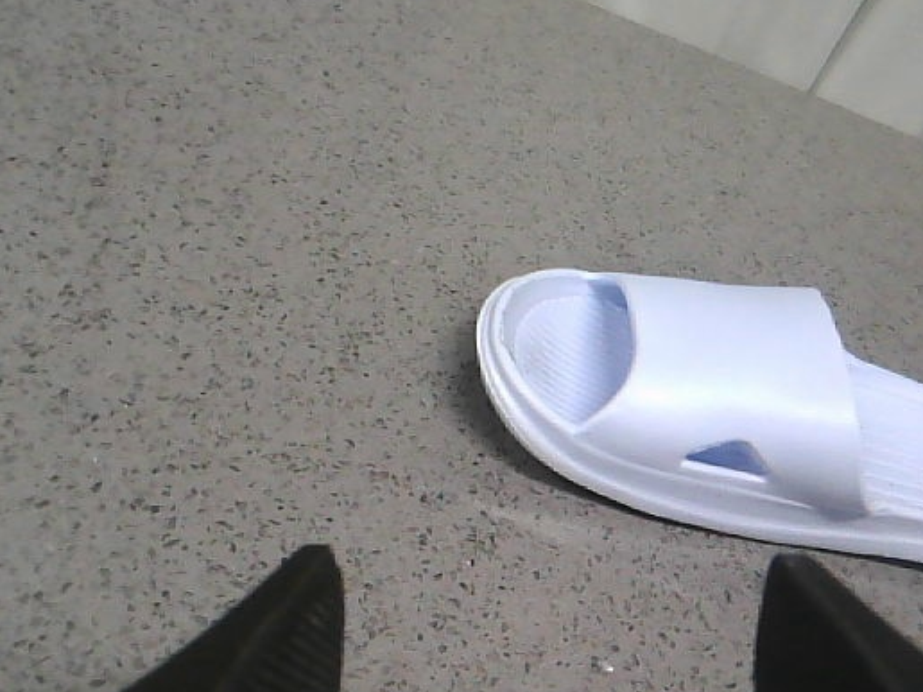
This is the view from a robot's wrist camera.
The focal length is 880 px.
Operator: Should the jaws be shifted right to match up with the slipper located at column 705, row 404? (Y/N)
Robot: Y
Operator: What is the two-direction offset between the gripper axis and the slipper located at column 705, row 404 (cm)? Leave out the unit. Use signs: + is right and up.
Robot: (4.9, -4.0)
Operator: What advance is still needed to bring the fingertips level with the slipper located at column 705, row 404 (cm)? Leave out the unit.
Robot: 16.1
